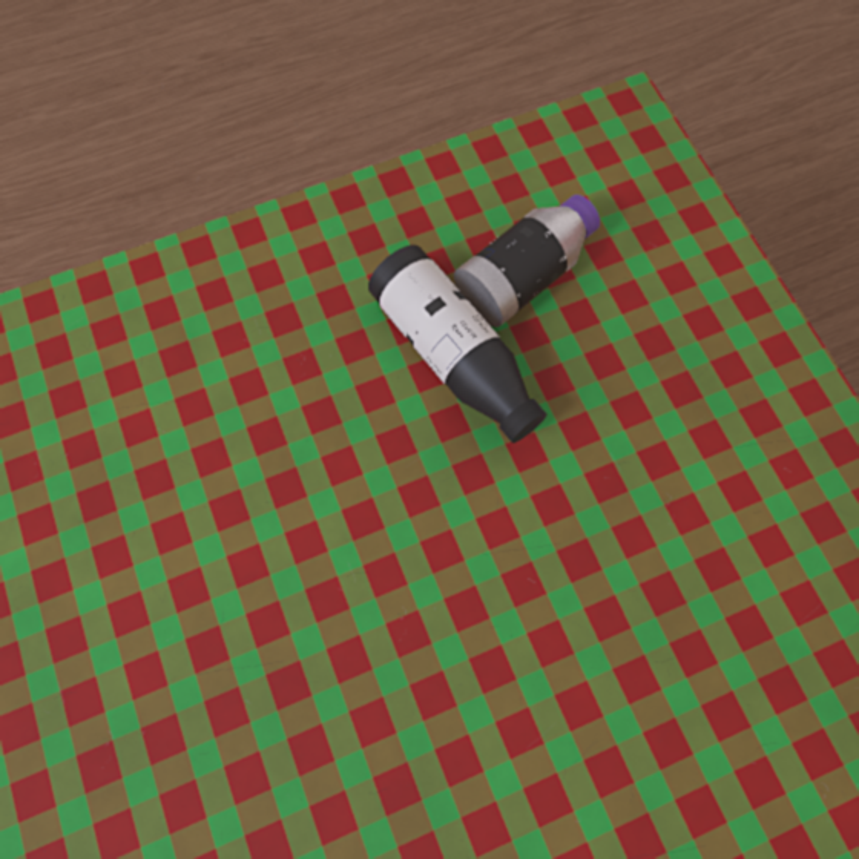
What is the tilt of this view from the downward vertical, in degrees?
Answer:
20
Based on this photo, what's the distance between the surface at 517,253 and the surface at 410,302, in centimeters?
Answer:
8
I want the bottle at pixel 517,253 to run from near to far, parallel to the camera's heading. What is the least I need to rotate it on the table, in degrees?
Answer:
49
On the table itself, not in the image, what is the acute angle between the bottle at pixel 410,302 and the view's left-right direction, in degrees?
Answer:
53
